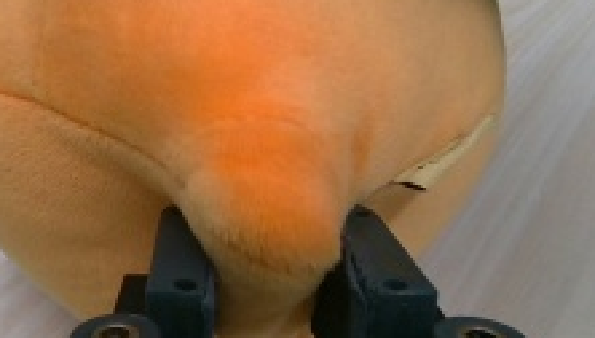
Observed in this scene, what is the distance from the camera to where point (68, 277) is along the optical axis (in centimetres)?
11.1

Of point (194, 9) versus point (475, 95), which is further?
point (475, 95)

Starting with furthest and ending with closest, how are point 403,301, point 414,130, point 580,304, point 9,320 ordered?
point 580,304 → point 9,320 → point 414,130 → point 403,301

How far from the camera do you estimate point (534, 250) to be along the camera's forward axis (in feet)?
0.66

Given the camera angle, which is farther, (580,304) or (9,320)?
(580,304)

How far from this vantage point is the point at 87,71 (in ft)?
0.33

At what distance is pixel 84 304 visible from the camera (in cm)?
11.7

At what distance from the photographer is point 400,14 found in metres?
0.12

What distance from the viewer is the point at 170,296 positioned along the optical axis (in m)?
0.07

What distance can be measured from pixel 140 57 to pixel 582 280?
0.16 meters

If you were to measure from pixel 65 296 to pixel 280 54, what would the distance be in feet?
0.22

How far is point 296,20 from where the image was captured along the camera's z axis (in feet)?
0.34

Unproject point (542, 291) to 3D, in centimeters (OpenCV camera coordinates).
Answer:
(7.5, 3.8, 19.0)

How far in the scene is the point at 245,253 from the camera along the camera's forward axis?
8.2 centimetres

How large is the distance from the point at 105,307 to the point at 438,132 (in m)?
0.08

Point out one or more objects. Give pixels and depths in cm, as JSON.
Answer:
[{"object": "orange plush toy", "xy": [183, 57], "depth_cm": 9.8}]

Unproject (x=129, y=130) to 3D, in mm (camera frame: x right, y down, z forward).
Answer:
(-27, -6, 91)
